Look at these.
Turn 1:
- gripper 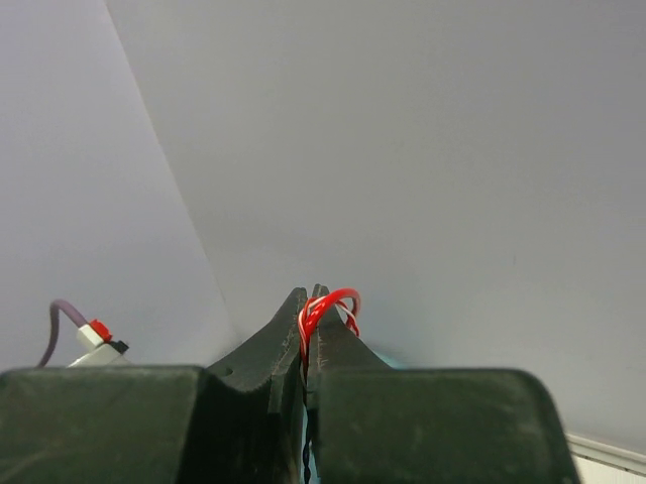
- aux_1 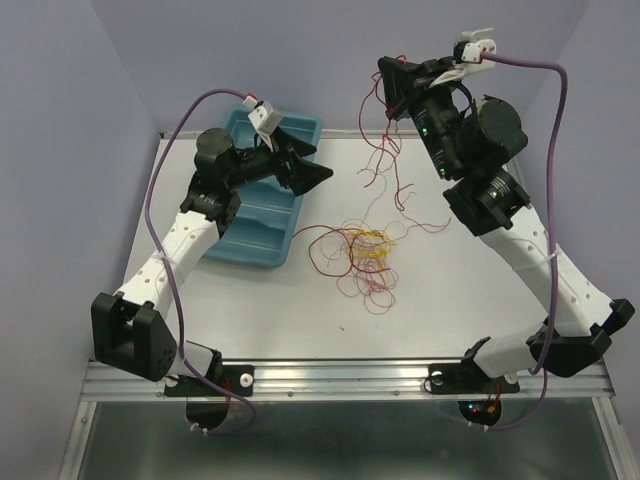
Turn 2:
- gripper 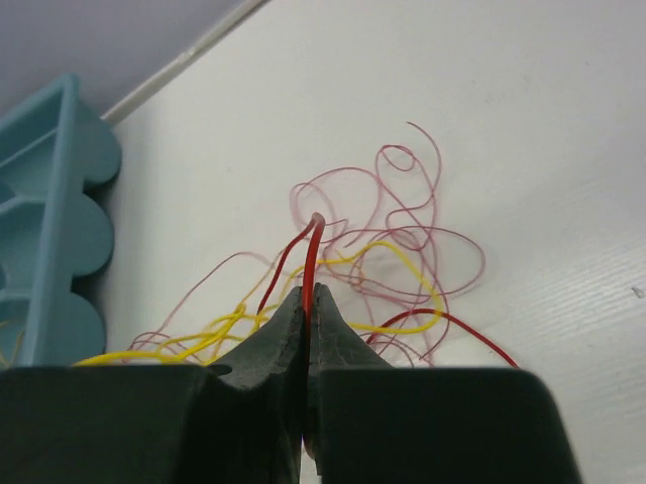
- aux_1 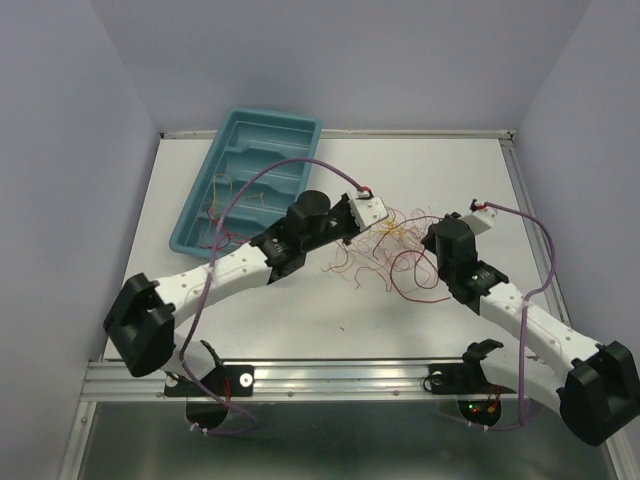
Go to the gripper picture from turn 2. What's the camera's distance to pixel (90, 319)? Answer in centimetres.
42.8 cm.
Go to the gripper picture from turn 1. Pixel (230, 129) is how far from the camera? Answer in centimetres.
70.6 cm.
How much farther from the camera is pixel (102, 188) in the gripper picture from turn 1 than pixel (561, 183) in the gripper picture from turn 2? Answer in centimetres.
42.8 cm.
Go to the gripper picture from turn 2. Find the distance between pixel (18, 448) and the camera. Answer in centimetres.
3.0 cm.
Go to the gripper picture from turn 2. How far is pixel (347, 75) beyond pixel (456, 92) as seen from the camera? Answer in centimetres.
6.1 cm.
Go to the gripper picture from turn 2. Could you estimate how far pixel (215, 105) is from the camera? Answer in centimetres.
47.2 cm.
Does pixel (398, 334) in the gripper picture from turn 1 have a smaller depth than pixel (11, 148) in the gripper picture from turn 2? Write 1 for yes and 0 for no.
0
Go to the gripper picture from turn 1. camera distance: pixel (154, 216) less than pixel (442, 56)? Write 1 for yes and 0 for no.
0
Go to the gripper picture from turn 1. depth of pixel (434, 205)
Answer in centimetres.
58.1 cm.
